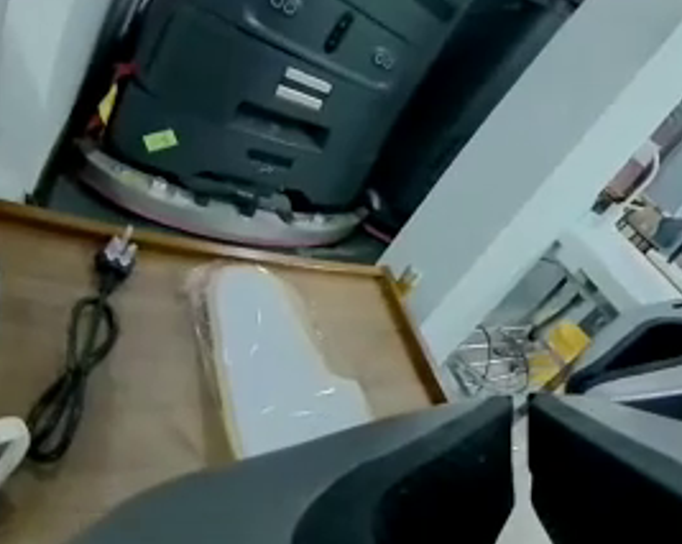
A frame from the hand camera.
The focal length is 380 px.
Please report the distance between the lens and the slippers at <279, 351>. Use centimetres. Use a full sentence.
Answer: From the viewpoint of this photo, the slippers at <279, 351> is 34.4 cm away.
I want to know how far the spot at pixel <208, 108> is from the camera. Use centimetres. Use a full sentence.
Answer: Measured from the camera, the spot at pixel <208, 108> is 73.8 cm away.
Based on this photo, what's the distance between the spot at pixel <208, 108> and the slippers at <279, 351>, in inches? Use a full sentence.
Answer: The slippers at <279, 351> lies at a distance from the spot at pixel <208, 108> of about 22.6 in.
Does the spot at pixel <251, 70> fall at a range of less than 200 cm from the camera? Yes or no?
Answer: Yes.
